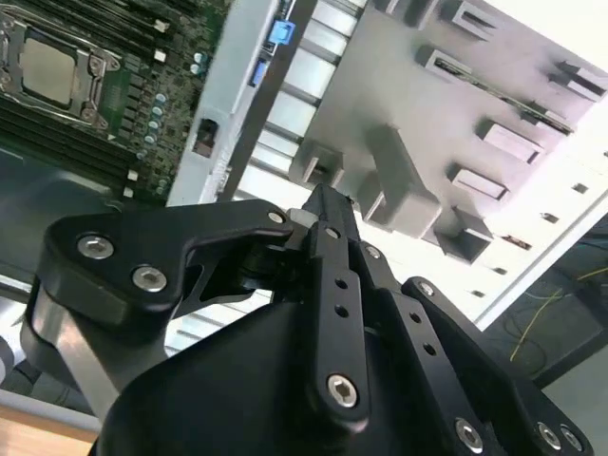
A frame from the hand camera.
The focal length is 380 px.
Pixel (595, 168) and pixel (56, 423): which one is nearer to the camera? pixel (595, 168)
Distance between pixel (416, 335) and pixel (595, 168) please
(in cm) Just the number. 39.0
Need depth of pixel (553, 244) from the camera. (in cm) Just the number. 41.6
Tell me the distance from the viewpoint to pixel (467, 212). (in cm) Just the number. 38.7
